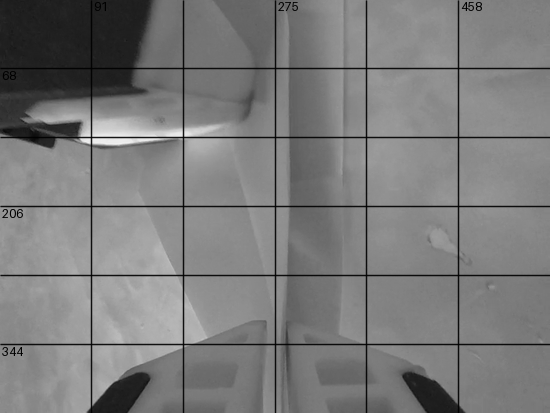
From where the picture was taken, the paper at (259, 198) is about 0.119 m away.
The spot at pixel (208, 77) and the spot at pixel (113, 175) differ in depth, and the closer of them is the spot at pixel (208, 77).
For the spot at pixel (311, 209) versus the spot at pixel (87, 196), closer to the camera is the spot at pixel (311, 209).
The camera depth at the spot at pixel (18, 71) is 0.074 m.
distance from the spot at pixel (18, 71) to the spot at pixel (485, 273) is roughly 0.119 m
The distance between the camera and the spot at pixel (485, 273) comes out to 0.084 m.
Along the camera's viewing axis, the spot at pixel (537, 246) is 0.079 m out.
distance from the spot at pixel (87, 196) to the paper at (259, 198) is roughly 0.117 m
